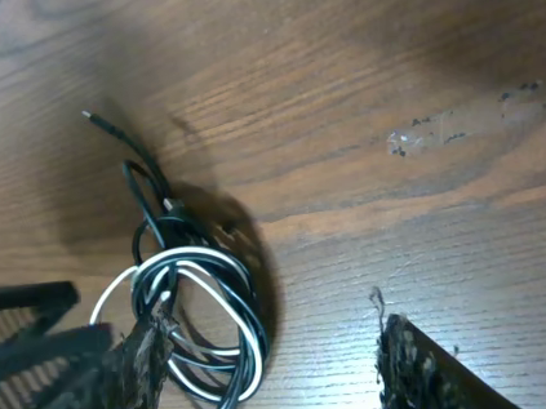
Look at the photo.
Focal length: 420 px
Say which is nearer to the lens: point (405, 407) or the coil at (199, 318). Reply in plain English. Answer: Of point (405, 407) and the coil at (199, 318), the camera is closer to point (405, 407).
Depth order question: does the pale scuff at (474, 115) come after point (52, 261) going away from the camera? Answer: Nope.
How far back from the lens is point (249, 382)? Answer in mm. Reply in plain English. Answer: The distance from the camera to point (249, 382) is 253 millimeters.
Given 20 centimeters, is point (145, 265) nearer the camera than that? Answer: Nope.
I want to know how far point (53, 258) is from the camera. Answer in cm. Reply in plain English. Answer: In camera coordinates, point (53, 258) has a depth of 34.9 centimeters.
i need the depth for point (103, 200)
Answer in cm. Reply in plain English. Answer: The z-distance from the camera to point (103, 200) is 32.1 centimeters.
